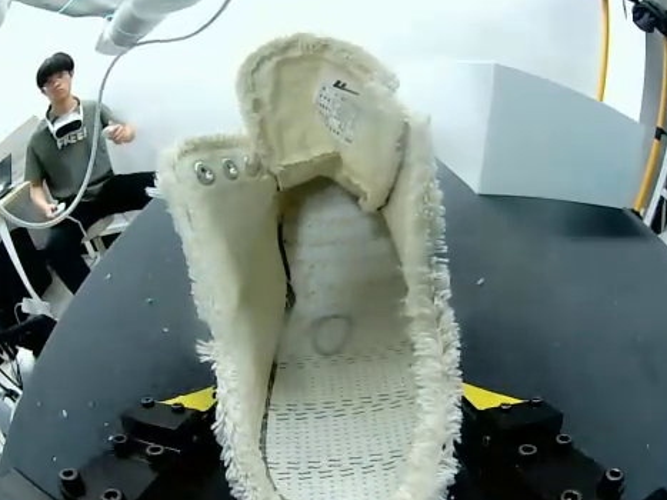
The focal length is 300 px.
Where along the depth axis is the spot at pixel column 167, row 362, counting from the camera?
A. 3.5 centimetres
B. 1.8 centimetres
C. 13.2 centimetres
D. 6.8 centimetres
C
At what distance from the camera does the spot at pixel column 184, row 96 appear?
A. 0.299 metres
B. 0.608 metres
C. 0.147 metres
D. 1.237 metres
D
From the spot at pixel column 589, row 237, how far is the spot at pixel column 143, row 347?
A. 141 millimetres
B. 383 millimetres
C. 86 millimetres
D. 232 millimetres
B
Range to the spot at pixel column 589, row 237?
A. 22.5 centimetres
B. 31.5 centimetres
A
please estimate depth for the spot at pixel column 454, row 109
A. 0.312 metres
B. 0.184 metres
A
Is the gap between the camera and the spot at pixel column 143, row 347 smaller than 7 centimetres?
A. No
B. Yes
A
